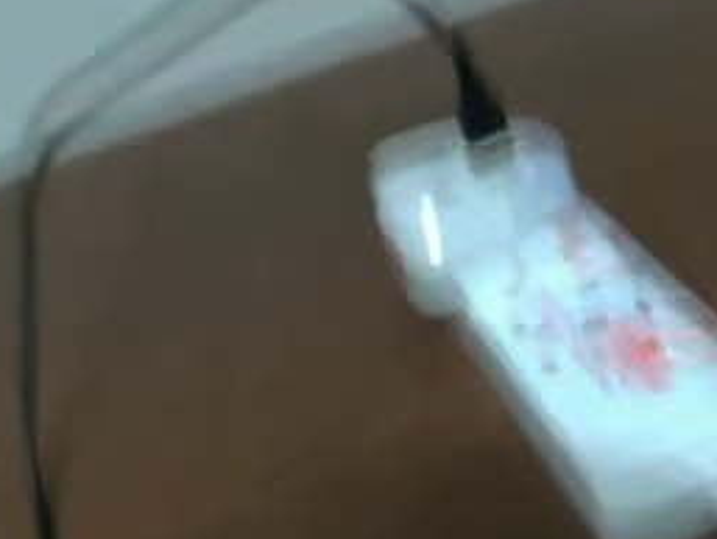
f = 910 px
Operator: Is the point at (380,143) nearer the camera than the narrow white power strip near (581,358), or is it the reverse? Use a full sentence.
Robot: Looking at the point at (380,143) and the narrow white power strip near (581,358), the camera sits closer to the narrow white power strip near (581,358).
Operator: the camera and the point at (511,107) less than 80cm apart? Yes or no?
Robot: yes
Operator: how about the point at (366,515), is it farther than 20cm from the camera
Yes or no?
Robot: yes
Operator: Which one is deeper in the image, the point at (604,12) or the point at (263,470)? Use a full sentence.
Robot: Looking at the point at (263,470) and the point at (604,12), the one further back is the point at (604,12).
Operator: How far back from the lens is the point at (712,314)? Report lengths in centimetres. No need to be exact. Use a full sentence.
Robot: The point at (712,314) appears at a camera distance of 34cm.
